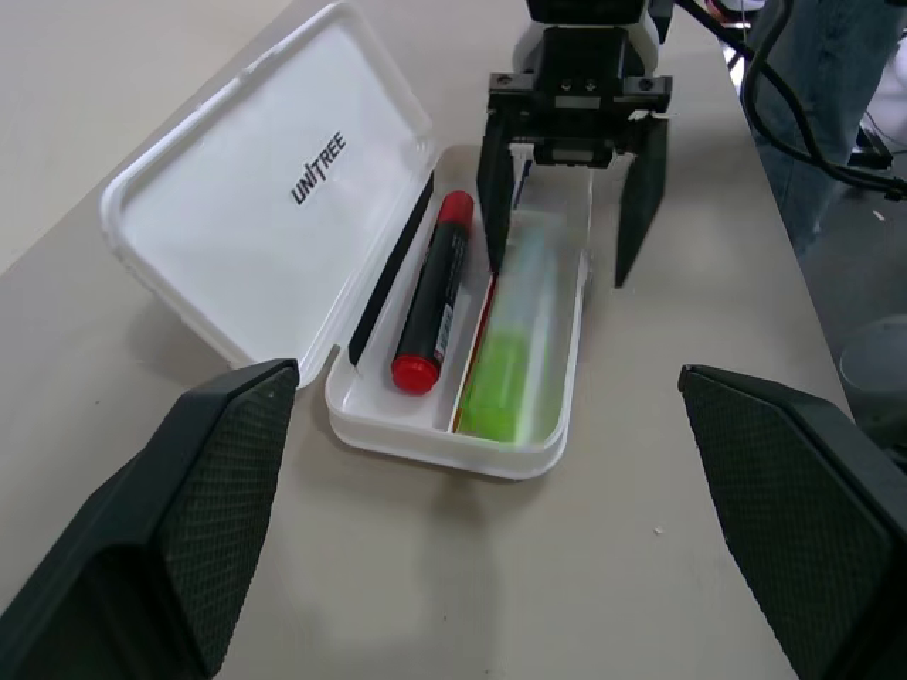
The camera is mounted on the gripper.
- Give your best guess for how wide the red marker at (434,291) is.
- About 0.7 inches.
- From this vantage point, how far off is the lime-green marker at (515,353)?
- About 8.9 inches.
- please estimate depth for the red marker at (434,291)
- About 9.6 inches.
